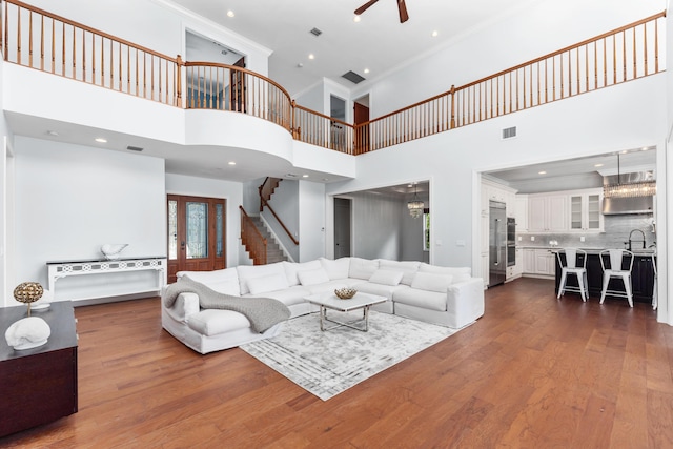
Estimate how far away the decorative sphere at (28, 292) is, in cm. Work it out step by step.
Edges: (13, 292), (43, 292)
Real size ≈ 25.9 cm
Size in the image = 43 - 13 = 30 px
Focal length ≈ 310 px
Distance from the camera = focal length * real size / size in the image = 310 * 25.9 / 30 = 267.6 cm
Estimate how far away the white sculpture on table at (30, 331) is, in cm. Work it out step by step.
Edges: (5, 333), (51, 333)
Real size ≈ 29.4 cm
Size in the image = 51 - 5 = 46 px
Distance from the camera = focal length * real size / size in the image = 310 * 29.4 / 46 = 198.1 cm
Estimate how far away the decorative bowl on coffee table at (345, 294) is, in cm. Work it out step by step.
Edges: (334, 292), (357, 292)
Real size ≈ 31.9 cm
Size in the image = 357 - 334 = 23 px
Distance from the camera = focal length * real size / size in the image = 310 * 31.9 / 23 = 430.0 cm
